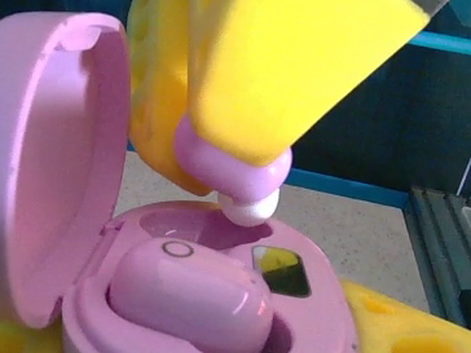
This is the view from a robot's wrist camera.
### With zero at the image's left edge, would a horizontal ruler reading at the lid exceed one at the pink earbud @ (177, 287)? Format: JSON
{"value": "no"}

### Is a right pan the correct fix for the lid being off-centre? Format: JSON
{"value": "no"}

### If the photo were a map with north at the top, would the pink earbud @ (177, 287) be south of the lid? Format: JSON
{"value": "yes"}

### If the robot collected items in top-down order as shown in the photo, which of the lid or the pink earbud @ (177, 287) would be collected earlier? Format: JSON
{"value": "the lid"}

